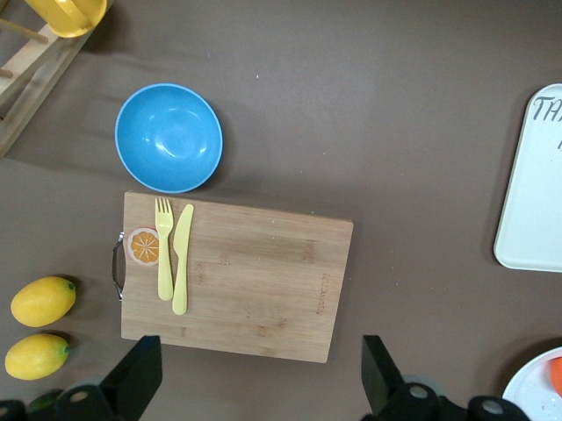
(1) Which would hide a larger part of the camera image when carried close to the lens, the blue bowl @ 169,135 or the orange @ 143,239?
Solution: the blue bowl
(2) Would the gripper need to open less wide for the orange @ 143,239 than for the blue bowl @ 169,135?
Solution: yes
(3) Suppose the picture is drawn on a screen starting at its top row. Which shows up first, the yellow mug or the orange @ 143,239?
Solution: the yellow mug
